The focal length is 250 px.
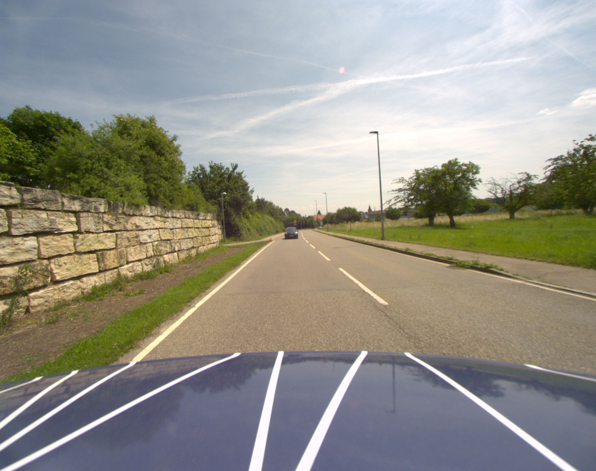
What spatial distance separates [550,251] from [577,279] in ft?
13.9

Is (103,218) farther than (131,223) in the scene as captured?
No

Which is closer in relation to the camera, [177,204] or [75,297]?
[75,297]

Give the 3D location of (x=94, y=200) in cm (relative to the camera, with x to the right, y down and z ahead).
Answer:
(-591, -99, 665)

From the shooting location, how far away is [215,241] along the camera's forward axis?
665 inches

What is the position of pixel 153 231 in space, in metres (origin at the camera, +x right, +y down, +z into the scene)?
(-5.75, -0.15, 9.34)

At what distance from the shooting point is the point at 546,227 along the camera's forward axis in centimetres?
2279

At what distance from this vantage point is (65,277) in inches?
206

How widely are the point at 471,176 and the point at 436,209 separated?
14.9 feet

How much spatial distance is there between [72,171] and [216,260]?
23.9 feet

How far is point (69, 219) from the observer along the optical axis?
5.60 m

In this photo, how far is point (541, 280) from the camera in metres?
6.53

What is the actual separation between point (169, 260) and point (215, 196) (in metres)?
16.2

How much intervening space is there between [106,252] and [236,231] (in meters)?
19.4

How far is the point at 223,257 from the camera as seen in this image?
13935 millimetres

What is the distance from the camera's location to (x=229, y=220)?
25574 mm

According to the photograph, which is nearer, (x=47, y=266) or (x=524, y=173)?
(x=47, y=266)

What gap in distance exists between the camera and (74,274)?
548 cm

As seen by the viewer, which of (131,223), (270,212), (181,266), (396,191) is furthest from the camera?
(270,212)

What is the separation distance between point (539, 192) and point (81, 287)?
156 ft

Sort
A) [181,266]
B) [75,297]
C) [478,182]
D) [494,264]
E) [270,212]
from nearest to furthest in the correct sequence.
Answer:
[75,297] < [494,264] < [181,266] < [478,182] < [270,212]

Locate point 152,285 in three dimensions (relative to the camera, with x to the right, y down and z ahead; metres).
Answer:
(-4.67, 1.60, 7.57)

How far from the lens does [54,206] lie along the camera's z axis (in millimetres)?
5069
